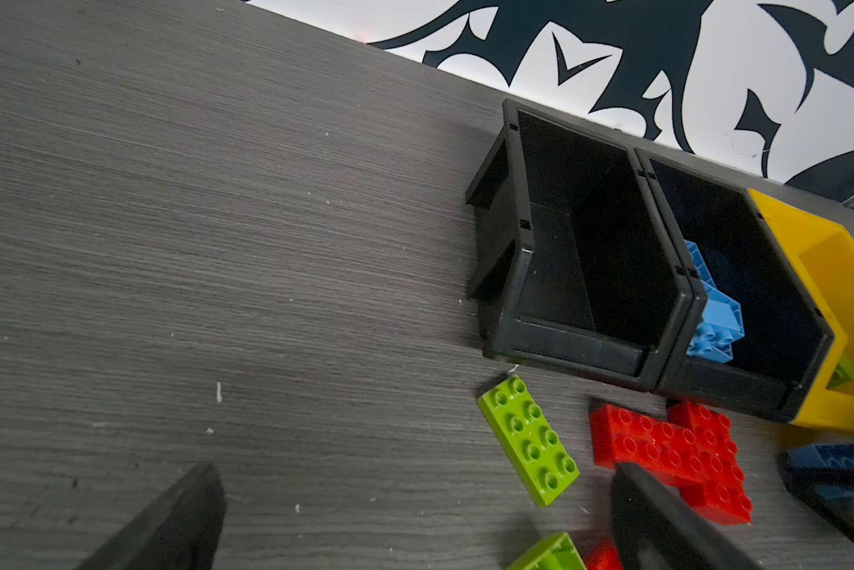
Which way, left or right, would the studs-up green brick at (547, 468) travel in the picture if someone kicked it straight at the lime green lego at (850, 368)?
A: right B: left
A: right
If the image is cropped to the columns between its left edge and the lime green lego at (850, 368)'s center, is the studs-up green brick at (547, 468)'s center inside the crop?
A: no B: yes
B: yes
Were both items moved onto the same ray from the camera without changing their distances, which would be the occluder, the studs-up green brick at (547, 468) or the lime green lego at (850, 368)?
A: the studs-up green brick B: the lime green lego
A: the studs-up green brick
